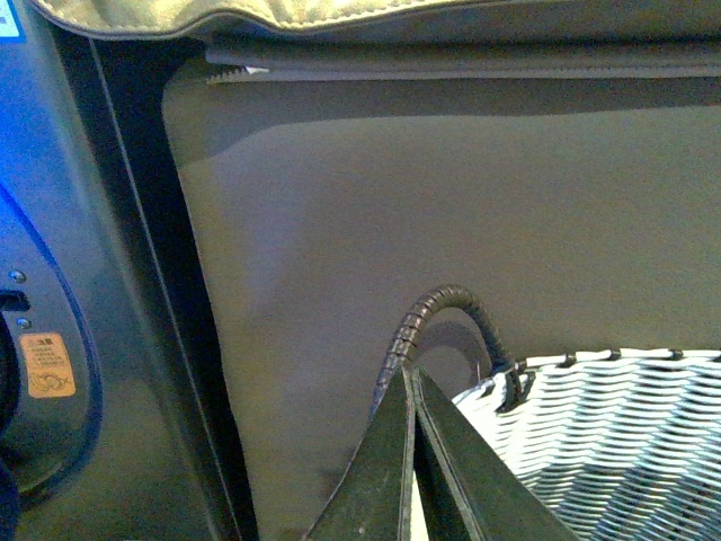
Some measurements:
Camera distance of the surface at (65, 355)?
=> It's about 30.9 cm away.
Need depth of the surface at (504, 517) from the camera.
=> Roughly 5.8 cm.
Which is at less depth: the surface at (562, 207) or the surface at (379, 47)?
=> Closer: the surface at (379, 47)
